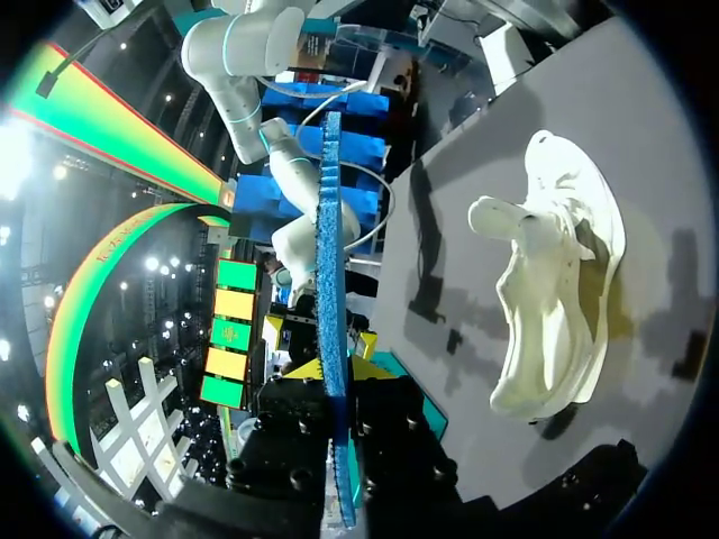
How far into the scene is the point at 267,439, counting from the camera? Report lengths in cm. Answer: ~5.8 cm
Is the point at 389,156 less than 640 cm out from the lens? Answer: Yep
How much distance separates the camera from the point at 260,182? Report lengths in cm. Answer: ~204.8 cm
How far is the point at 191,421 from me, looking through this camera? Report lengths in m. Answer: ~4.976 m
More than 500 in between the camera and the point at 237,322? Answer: Nope
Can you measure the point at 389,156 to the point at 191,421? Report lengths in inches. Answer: ~337.2 in
